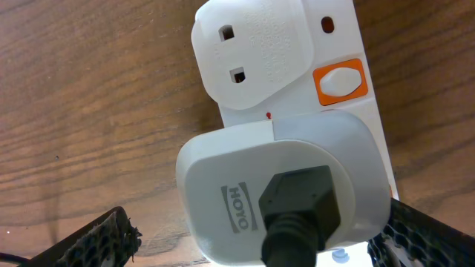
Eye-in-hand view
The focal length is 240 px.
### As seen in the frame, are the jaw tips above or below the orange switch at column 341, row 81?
The jaw tips appear below the orange switch at column 341, row 81 in the frame.

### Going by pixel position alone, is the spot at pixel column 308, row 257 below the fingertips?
Yes.

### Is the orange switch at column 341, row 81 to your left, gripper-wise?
No.

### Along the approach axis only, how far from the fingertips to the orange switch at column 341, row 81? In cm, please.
Approximately 2.8 centimetres.

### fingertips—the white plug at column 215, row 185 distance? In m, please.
My estimate: 0.024 metres.

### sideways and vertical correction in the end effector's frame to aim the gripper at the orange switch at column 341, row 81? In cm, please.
You'd move 4.4 centimetres right and 4.9 centimetres up.

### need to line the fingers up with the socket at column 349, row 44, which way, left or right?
From what I can see, right.

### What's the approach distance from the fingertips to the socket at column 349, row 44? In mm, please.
Looks like 33 millimetres.

